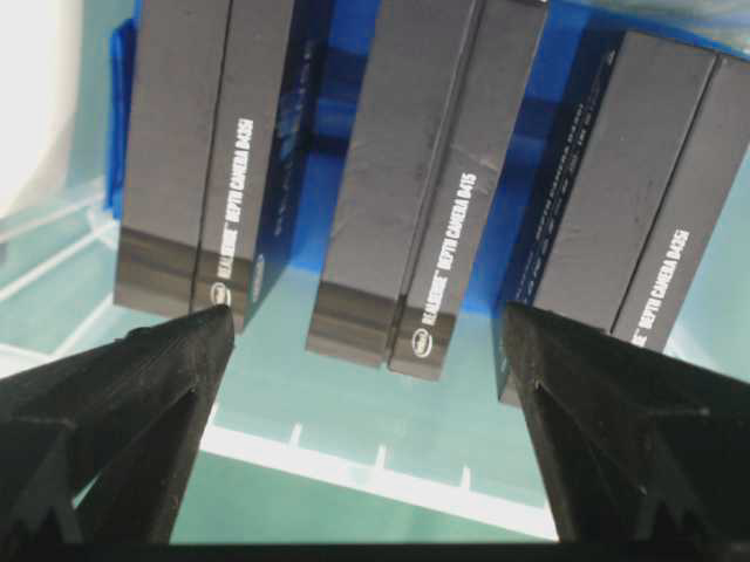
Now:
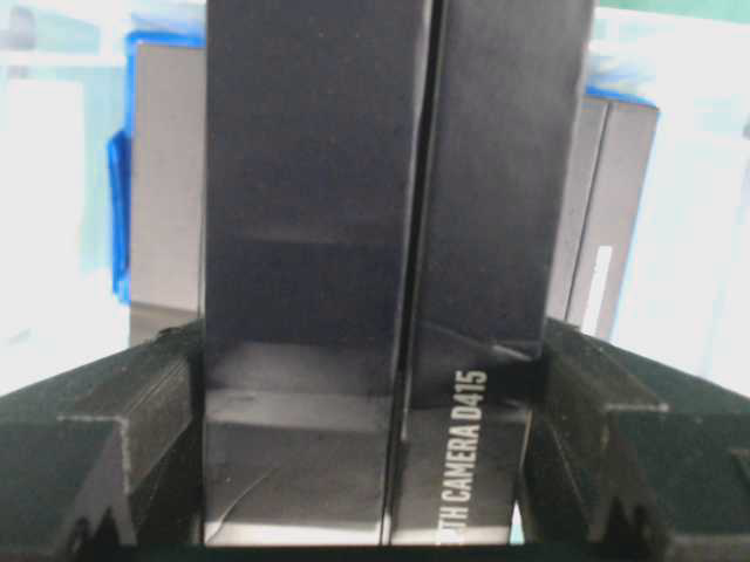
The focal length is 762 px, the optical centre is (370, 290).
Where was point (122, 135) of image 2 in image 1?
[130, 24]
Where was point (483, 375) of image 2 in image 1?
moved
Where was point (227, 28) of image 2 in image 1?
out of view
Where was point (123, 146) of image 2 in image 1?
[129, 40]
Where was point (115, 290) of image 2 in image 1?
[109, 204]
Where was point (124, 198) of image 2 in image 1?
[127, 100]
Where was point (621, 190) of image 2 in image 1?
[713, 164]
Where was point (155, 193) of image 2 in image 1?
[159, 103]
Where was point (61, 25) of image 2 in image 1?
out of view
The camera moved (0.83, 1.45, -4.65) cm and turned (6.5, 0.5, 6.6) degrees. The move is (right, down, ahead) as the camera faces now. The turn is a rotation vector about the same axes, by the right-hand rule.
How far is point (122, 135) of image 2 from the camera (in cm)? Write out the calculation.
In image 1: (130, 24)
Lens distortion: small
Corrected for the turn = (130, 24) rotated by (-6.5, -0.5, -6.6) degrees = (107, 145)
Disparity in x = 107 - 122 = -15 px
Pixels from centre = 107 - 370 = -263 px
Depth = (focal length * move right - pixels from centre * move ahead) / disparity = (762 * 0.83 - (-263) * (-4.65)) / (-15) = (632.46 - 1222.95) / (-15) = -590.49 / (-15) = 39.4 cm
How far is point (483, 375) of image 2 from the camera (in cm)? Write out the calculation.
In image 1: it moved, so can't triangulate
Estimated depth: about 12.0 cm
